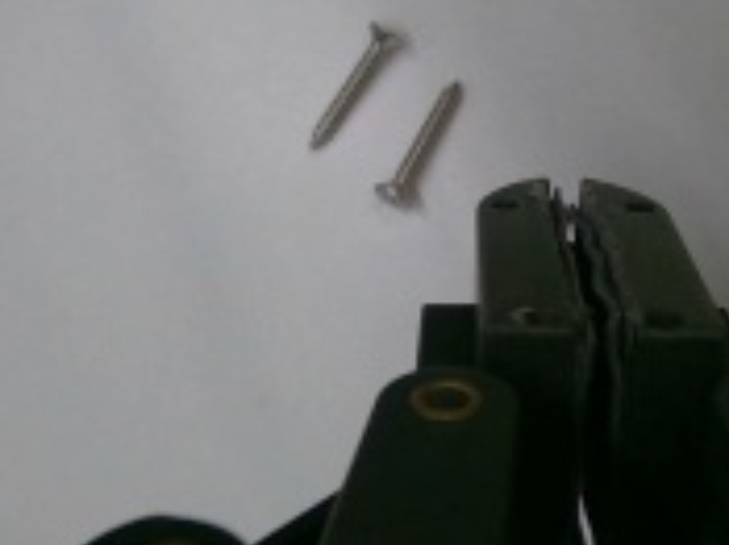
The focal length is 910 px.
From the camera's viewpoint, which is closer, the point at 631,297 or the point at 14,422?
the point at 631,297

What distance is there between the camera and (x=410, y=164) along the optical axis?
6.07 inches

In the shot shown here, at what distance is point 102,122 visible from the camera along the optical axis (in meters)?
0.17

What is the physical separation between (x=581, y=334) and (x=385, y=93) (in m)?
0.09

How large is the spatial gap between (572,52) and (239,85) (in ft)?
0.20

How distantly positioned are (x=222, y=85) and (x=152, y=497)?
0.235 feet

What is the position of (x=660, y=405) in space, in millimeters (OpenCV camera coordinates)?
(24, 11, 73)

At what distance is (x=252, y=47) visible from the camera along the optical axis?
167 millimetres

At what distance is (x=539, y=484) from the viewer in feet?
0.25

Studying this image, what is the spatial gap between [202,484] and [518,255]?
8.3 cm

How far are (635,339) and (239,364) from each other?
9.3 centimetres

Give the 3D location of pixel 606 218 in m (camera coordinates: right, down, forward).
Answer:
(0.025, -0.006, 0.093)

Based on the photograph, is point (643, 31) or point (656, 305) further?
point (643, 31)

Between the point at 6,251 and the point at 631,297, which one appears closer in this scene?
the point at 631,297

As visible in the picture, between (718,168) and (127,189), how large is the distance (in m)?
0.10

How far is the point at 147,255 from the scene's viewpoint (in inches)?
6.42

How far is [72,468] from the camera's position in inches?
6.20

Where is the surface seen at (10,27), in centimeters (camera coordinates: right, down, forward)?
(-6.8, -4.8, 18.1)

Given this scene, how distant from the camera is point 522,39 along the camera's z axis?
0.509ft

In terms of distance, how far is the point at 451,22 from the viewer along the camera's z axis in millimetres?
159

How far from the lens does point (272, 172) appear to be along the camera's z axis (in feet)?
0.53
